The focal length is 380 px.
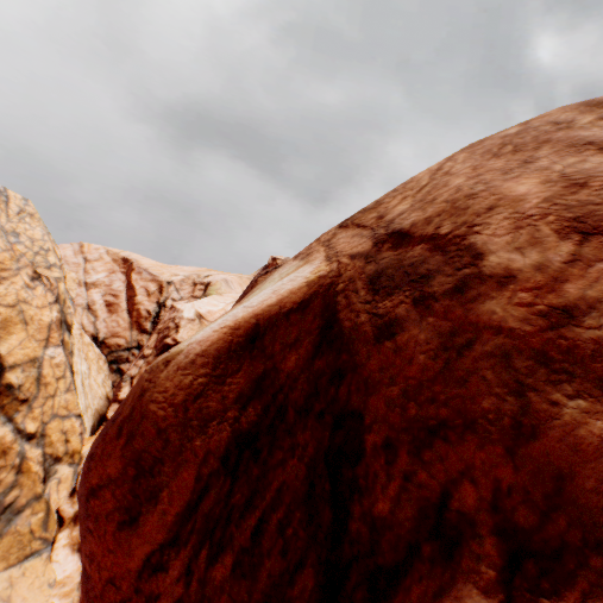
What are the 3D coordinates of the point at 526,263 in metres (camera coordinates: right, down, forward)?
(1.19, -0.20, 1.97)

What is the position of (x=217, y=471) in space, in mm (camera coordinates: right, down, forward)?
(-664, 1346, 3096)

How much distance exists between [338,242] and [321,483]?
6.24ft

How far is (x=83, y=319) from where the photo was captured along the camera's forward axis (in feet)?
126

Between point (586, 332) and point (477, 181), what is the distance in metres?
1.53

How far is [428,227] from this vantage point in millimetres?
2618

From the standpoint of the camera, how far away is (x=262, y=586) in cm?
250

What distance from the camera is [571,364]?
171 centimetres

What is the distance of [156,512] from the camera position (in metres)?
3.27

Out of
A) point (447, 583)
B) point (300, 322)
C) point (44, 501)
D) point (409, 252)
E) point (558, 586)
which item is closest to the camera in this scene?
point (558, 586)

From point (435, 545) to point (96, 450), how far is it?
9.69ft

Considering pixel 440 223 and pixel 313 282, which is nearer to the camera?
pixel 440 223

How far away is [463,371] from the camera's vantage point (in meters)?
1.97

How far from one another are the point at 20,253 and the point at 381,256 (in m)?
23.9

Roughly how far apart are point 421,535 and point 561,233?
1740 millimetres

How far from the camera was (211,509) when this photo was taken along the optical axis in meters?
3.02

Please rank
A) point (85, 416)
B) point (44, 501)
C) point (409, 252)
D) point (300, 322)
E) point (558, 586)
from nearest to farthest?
point (558, 586), point (409, 252), point (300, 322), point (44, 501), point (85, 416)

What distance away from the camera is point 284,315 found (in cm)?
305

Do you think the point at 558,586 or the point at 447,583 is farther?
the point at 447,583

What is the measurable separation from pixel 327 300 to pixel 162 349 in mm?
27609

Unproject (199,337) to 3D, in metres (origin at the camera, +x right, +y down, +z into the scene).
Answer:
(-0.88, 0.30, 3.32)

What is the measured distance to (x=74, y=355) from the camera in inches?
1193

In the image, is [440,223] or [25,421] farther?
[25,421]
